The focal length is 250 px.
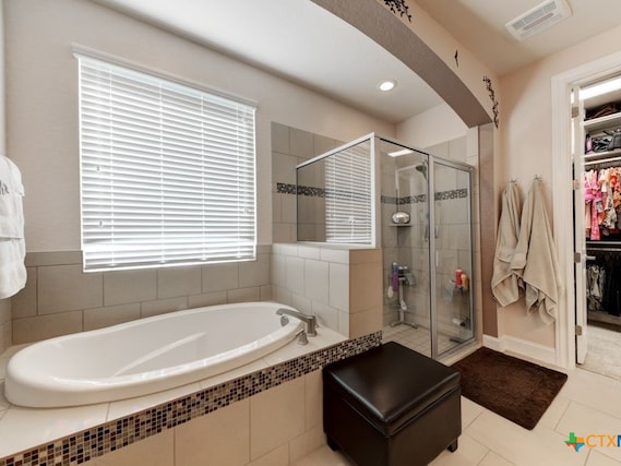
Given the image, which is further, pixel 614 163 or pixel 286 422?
pixel 614 163

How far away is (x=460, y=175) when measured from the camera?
236cm

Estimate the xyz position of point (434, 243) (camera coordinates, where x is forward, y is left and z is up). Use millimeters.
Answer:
(2211, -1097, -96)

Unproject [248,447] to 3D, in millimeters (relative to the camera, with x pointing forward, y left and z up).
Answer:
(1096, 266, -926)

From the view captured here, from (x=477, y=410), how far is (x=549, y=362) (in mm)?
1029

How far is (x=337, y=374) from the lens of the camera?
1.27 m

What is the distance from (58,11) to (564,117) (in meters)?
3.48

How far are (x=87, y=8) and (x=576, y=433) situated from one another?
3740 mm

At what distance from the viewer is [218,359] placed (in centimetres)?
112

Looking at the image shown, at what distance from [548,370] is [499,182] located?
1577 mm

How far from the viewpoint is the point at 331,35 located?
1.79m

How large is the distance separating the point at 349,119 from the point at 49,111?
2.36m

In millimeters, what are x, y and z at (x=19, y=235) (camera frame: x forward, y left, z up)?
(1155, 1300, -10)

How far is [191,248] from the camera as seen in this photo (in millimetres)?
1915

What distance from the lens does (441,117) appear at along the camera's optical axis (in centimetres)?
272

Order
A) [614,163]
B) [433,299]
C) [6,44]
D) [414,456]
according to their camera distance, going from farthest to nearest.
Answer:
[614,163] → [433,299] → [6,44] → [414,456]

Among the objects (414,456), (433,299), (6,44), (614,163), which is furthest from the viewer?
(614,163)

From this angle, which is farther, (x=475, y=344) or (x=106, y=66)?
(x=475, y=344)

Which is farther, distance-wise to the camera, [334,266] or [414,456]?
[334,266]

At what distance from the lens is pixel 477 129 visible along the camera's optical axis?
2.35m

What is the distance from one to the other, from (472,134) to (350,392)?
249 cm

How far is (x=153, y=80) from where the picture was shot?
176cm

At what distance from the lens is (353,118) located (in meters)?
2.77
